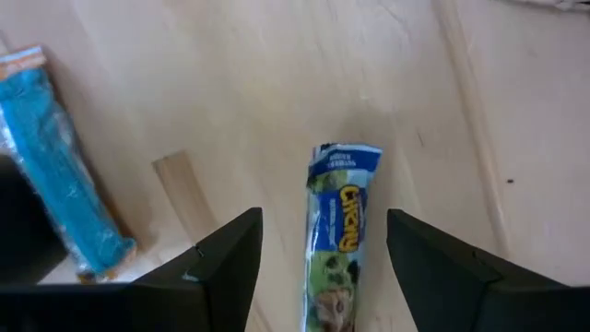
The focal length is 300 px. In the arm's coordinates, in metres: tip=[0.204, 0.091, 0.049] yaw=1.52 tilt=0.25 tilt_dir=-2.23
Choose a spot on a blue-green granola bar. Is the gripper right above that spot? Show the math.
Blue-green granola bar: at (340, 234)
Going straight down, the gripper lands at: (331, 200)
Offset right in the image ≈ 0.005 m
Offset up in the image ≈ -0.016 m
Image right, in the arm's axes = (cos(yaw), sin(yaw)) = (cos(1.52), sin(1.52)) = (0.051, 0.999)
Image up, in the arm's axes = (-sin(yaw), cos(yaw)) = (-0.999, 0.051)
Move = offset right × image right + offset up × image up = 0.005 × (0.051, 0.999) + (-0.016) × (-0.999, 0.051) = (0.016, 0.004) m
New position = tip + move = (0.204, 0.091) + (0.016, 0.004) = (0.220, 0.095) m
Distance to move = √(0.016² + 0.004²) = 0.016 m
Lined up (within 0.02 m)? 0.016 < 0.02, so yes
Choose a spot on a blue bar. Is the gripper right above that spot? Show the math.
Blue bar: at (55, 160)
Going straight down, the gripper lands at: (331, 200)
Offset right in the image ≈ -0.143 m
Offset up in the image ≈ 0.014 m
Image right, in the arm's axes = (cos(yaw), sin(yaw)) = (cos(1.52), sin(1.52)) = (0.051, 0.999)
Image up, in the arm's axes = (-sin(yaw), cos(yaw)) = (-0.999, 0.051)
Move = offset right × image right + offset up × image up = -0.143 × (0.051, 0.999) + 0.014 × (-0.999, 0.051) = (-0.021, -0.142) m
New position = tip + move = (0.204, 0.091) + (-0.021, -0.142) = (0.183, -0.051) m
Distance to move = √((-0.021)² + (-0.142)²) = 0.144 m
Lined up (within 0.02 m)? 0.144 ≥ 0.02, so no
